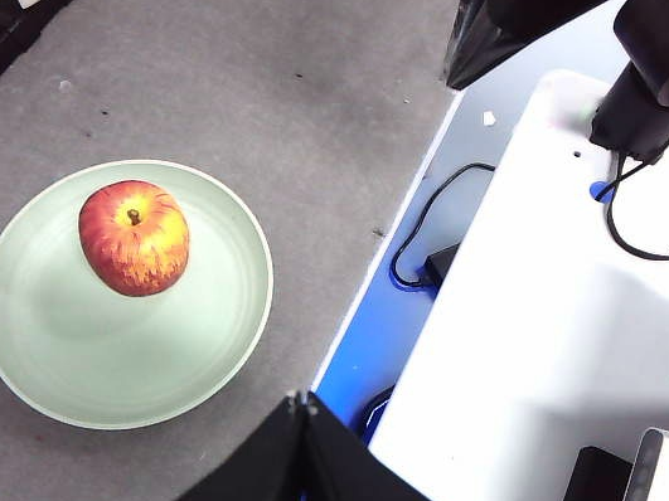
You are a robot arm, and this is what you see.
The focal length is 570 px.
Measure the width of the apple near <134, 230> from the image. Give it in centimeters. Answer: 6.0
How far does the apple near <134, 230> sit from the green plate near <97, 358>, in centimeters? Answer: 12.1
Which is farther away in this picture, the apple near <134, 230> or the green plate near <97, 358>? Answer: green plate
